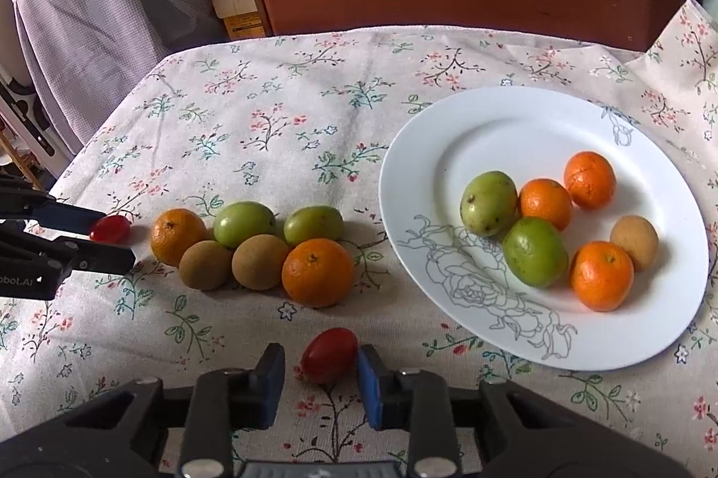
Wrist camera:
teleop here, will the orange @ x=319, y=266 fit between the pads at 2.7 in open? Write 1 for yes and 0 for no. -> 1
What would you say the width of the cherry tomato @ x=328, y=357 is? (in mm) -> 27 mm
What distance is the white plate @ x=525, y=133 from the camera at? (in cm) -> 23 cm
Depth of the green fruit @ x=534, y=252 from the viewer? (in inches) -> 6 in
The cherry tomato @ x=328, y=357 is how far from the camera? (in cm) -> 16 cm
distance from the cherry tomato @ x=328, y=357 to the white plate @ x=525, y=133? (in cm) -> 19 cm
